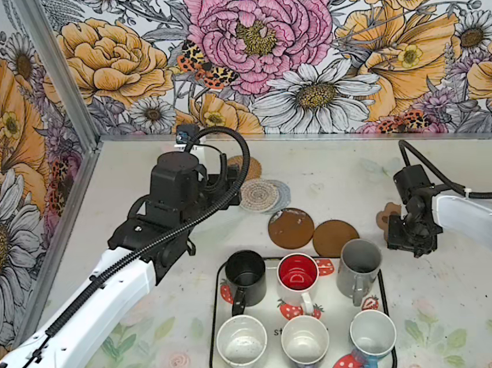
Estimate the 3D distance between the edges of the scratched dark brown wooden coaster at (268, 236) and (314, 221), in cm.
11.4
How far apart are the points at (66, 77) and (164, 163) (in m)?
0.67
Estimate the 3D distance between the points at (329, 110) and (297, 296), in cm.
56.4
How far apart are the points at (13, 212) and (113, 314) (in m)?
0.58
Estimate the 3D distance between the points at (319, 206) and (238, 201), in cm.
39.5
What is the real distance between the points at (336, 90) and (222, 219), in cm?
45.2
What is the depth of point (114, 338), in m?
0.88
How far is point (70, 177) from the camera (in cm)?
118.7
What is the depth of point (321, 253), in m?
1.00
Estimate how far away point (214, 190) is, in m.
0.67
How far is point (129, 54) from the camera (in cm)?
108.7
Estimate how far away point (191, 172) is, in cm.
60.3
